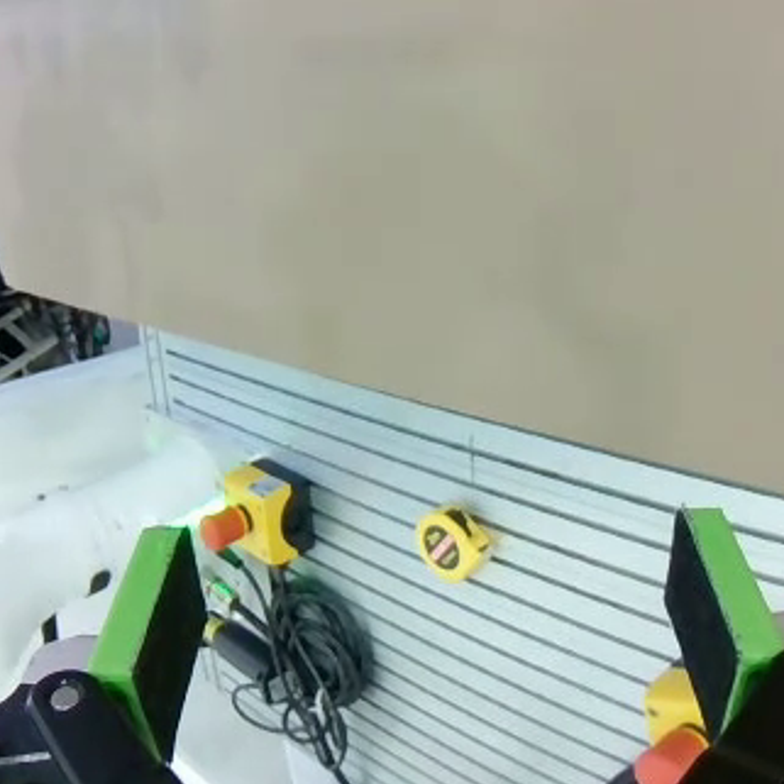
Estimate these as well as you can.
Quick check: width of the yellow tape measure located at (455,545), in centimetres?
The yellow tape measure located at (455,545) is approximately 6.0 centimetres in width.
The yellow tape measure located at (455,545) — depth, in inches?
From where the picture was taken, the yellow tape measure located at (455,545) is about 27.0 inches away.
